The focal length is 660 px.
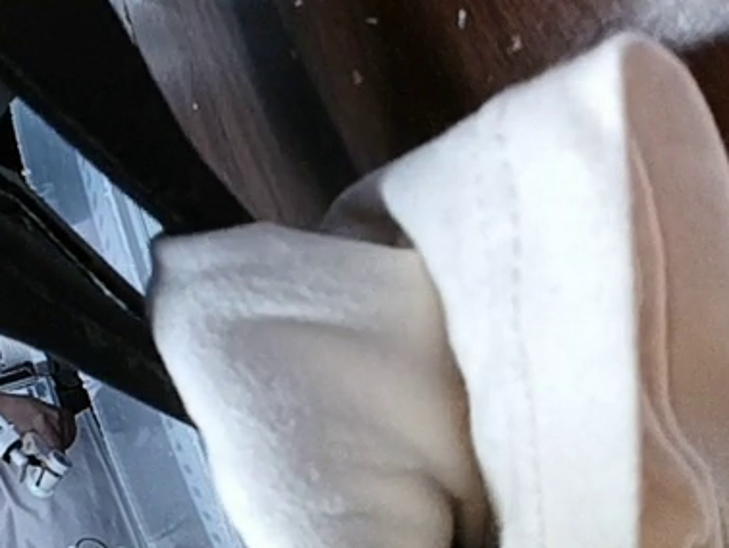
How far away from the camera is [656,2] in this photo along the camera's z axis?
51 mm

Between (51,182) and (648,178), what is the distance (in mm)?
478

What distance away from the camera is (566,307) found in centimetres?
6.2

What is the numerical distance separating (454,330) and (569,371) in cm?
1.7

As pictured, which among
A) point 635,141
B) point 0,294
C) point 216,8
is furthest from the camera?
point 216,8

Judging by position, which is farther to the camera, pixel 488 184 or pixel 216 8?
pixel 216 8

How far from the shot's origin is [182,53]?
158 mm

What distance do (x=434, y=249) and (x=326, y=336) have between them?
0.018 m

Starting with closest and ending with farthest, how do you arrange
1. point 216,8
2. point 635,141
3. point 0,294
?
point 635,141 → point 0,294 → point 216,8

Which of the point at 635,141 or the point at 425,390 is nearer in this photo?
the point at 635,141

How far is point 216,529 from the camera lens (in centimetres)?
26.7

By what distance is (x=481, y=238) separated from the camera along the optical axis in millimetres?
70

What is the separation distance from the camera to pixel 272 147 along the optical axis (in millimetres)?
128

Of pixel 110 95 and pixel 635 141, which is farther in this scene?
pixel 110 95

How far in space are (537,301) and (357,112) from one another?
0.156ft

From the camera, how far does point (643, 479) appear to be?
0.059m

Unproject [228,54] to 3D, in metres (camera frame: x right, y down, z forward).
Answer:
(-0.029, -0.047, 0.134)

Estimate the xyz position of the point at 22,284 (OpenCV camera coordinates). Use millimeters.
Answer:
(-44, 2, 77)

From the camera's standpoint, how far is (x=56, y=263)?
0.259 feet

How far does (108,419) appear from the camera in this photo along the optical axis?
1.733ft

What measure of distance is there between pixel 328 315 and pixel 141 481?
43.9 cm

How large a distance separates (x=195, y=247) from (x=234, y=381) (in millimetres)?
20

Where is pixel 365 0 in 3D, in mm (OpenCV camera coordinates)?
(0, -39, 88)
